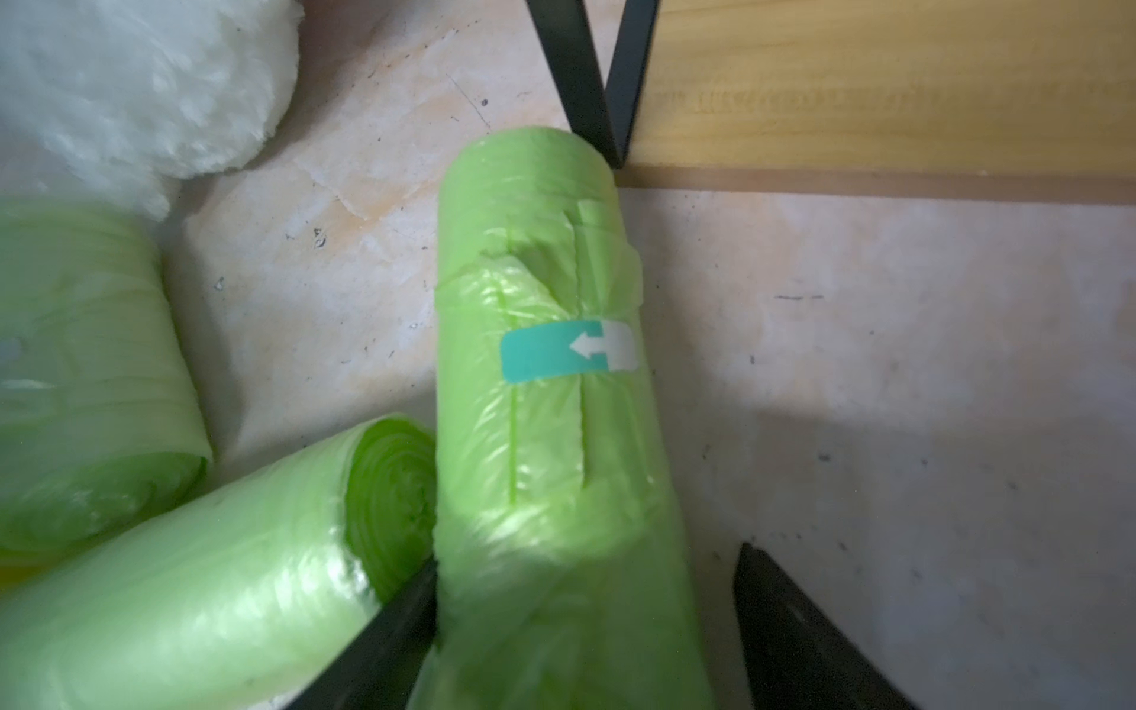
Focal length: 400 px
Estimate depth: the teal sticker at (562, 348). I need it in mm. 79 millimeters
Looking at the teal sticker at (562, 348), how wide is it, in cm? 1.0 centimeters
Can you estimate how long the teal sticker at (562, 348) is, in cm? 2.8 centimeters
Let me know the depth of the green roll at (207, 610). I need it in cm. 9.0 centimeters
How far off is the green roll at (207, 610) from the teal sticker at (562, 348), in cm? 9.9 centimeters
